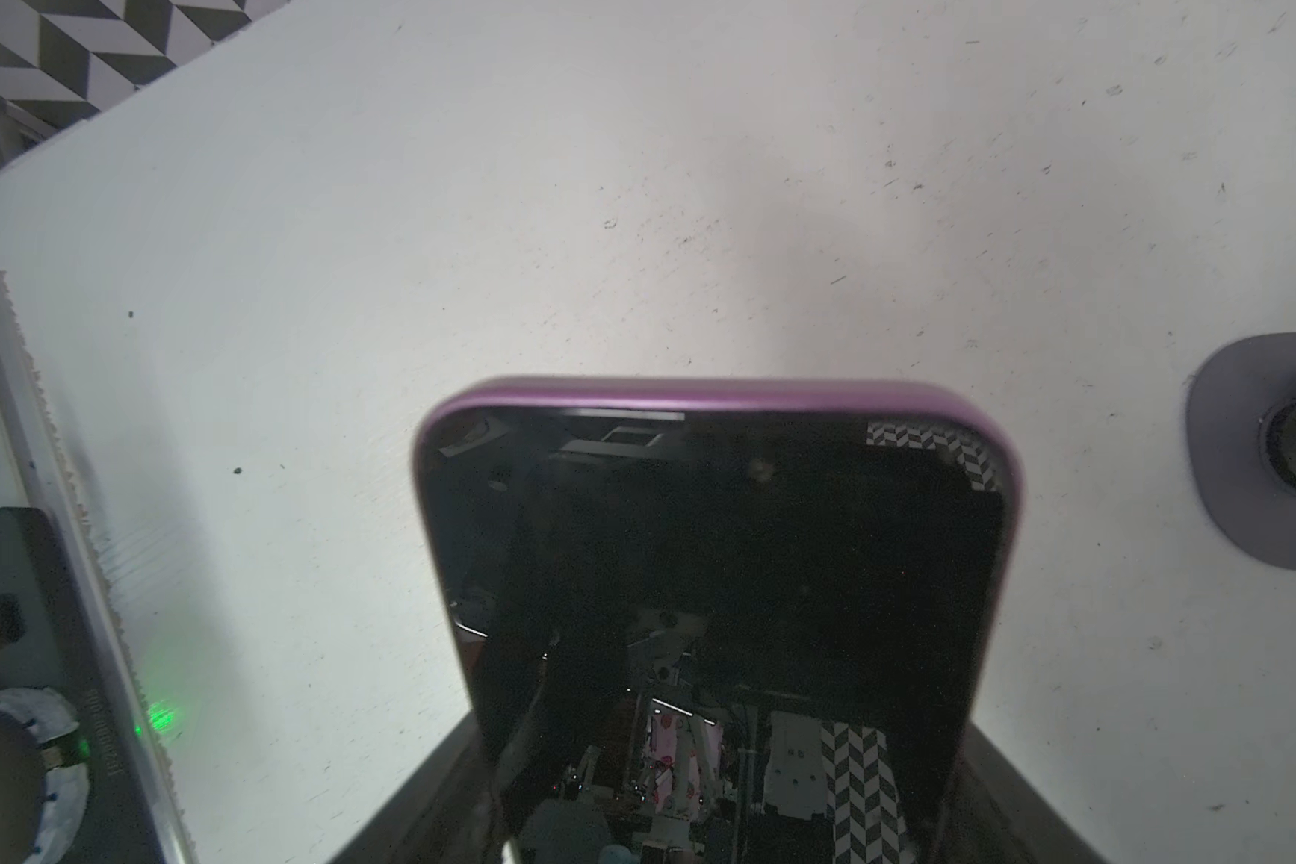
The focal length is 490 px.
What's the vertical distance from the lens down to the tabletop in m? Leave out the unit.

0.199

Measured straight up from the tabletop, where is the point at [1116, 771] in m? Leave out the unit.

0.000

